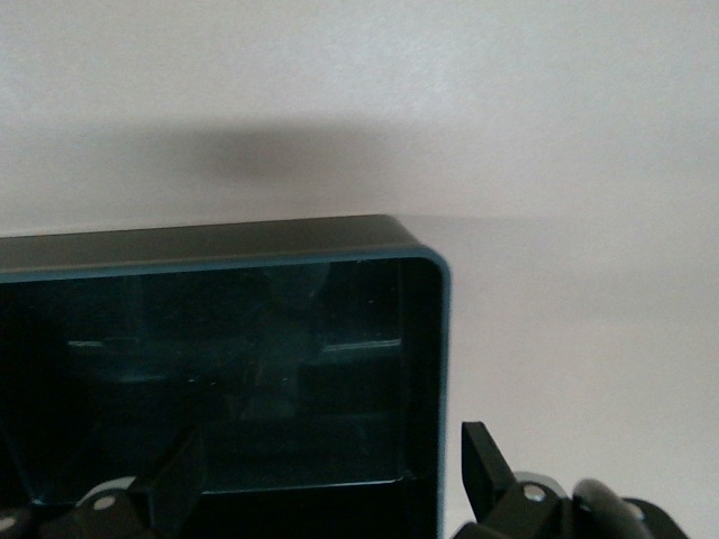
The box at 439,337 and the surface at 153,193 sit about 188mm from each other.
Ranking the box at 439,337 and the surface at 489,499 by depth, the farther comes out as the box at 439,337.
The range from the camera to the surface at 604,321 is 302mm.
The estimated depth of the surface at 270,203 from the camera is 266mm.
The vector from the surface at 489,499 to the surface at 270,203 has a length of 203mm.
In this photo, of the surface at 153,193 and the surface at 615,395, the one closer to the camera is the surface at 153,193.
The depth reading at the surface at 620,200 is 272mm.
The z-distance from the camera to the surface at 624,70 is 245mm.
